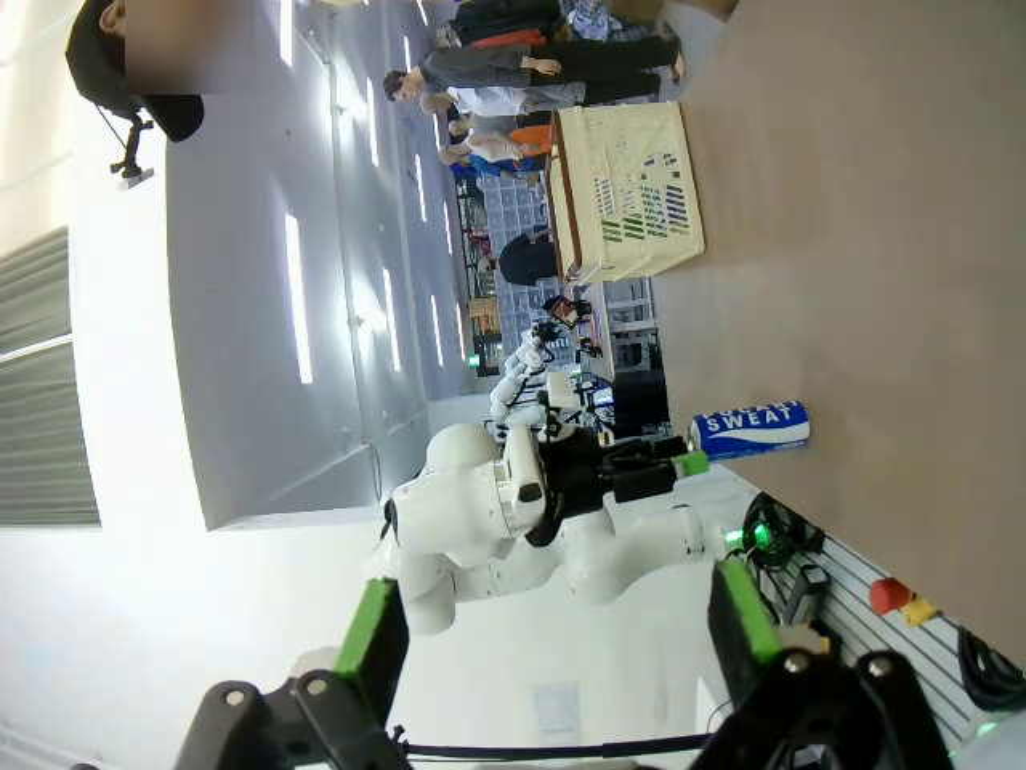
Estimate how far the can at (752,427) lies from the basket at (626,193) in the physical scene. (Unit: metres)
around 0.422 m
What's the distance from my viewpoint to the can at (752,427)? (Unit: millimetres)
around 557 mm
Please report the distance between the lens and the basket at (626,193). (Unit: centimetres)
around 80.8 cm
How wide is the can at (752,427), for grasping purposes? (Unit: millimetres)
around 50 mm
